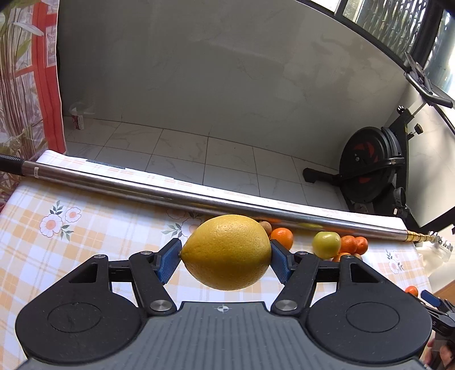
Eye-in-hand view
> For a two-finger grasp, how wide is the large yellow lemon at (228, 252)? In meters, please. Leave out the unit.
0.053
